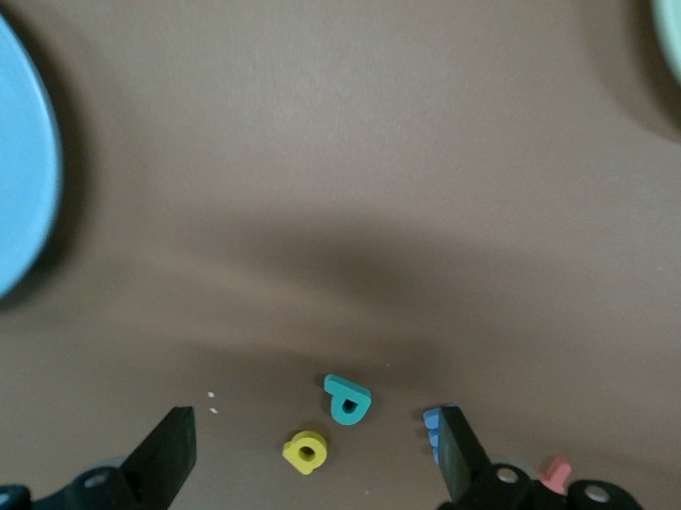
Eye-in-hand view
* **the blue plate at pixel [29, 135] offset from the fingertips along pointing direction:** 2.3 in.
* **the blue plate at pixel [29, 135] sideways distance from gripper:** Left: 6.1 in.
